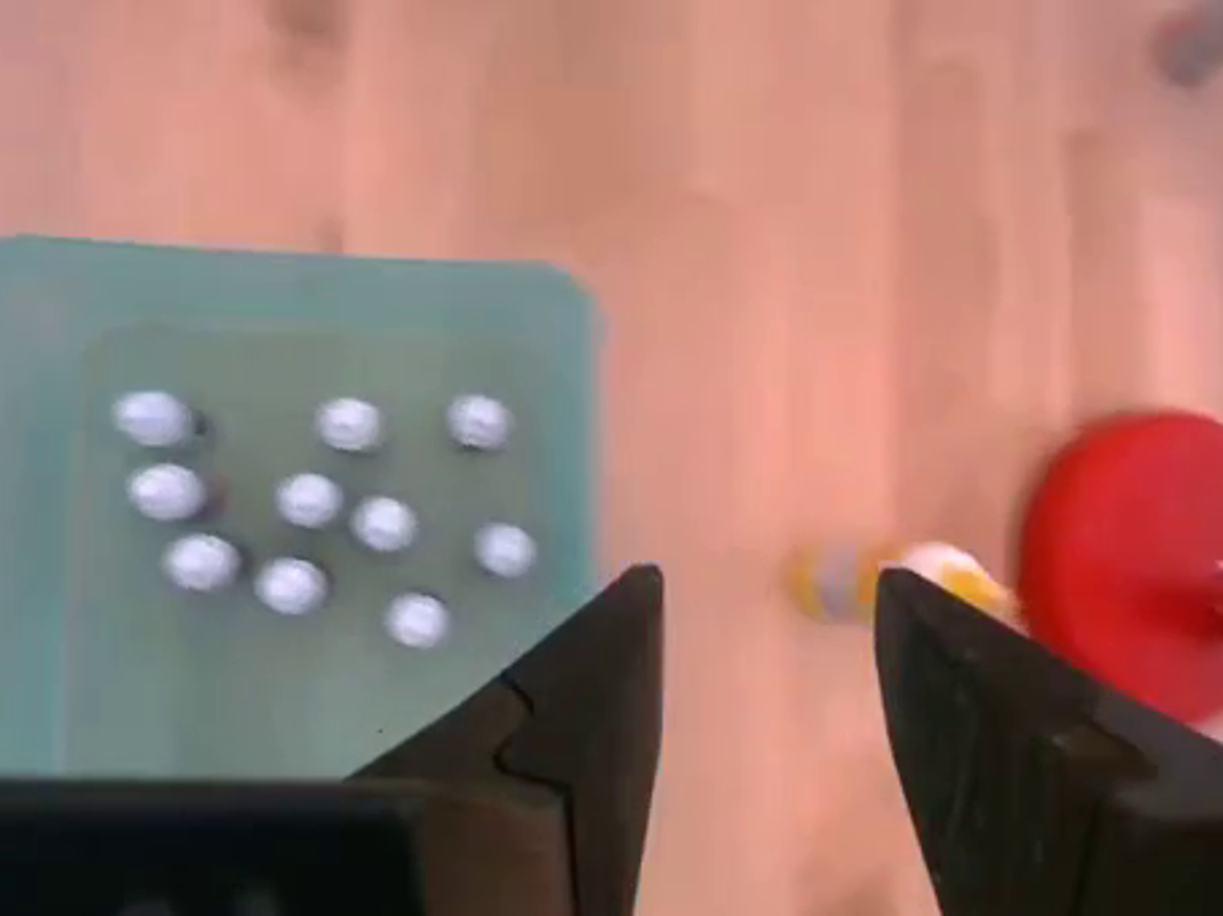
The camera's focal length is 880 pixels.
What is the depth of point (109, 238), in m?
0.316
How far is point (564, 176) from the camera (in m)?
0.364
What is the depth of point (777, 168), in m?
0.390
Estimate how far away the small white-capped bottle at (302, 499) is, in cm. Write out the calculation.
Real size ≈ 2.1 cm
Opposite edges: (276, 499), (343, 499)
Apparent size = 343 - 276 = 67 px
Distance from the camera = focal length × real size / apparent size = 880 × 2.1 / 67 = 27.6 cm
